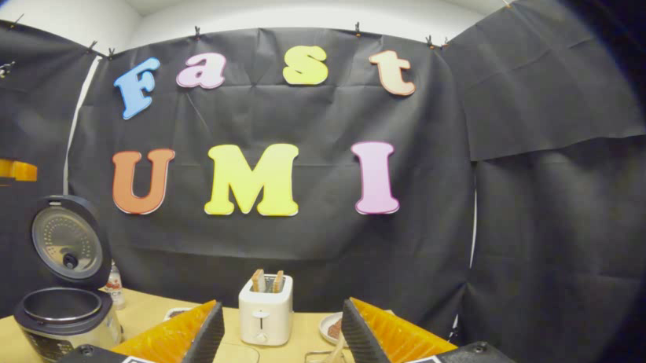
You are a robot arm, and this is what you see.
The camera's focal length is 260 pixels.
- Report the depth value at point column 85, row 319. Don't use digits.
- Twenty-three centimetres.
- Checking: how far is point column 93, row 95 from my camera right now? Don't use digits.
- Eighty-one centimetres.
- Compute the depth of the white boxy toaster near column 265, row 315 in camera coordinates. Don't use digits.
- Fifty-one centimetres.
